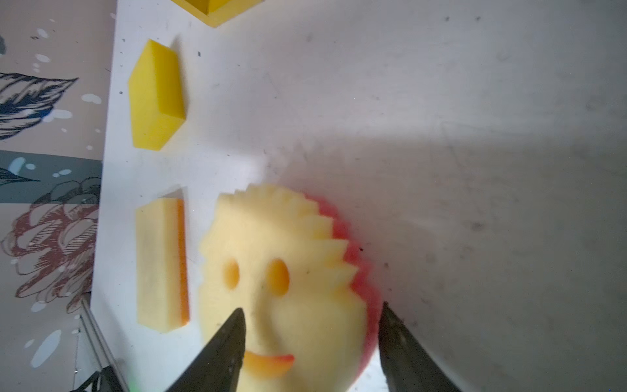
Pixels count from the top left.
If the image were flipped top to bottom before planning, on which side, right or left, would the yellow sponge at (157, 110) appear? left
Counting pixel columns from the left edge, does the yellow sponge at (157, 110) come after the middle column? no
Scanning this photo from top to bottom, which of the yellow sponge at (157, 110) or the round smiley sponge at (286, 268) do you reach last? the round smiley sponge
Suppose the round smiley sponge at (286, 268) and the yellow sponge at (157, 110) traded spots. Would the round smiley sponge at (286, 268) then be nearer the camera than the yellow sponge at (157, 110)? no
